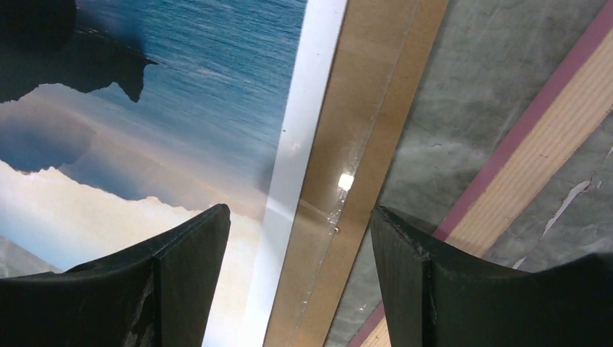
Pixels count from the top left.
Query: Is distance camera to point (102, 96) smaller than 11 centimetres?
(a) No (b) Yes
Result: a
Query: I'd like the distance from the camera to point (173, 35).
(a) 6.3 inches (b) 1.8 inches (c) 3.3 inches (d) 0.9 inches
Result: a
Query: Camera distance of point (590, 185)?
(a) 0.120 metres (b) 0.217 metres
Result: a
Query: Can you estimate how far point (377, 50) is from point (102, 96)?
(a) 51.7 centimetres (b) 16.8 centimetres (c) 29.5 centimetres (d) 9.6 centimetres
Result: b
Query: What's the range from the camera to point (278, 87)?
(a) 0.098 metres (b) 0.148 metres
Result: b
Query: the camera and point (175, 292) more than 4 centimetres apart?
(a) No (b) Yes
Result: b
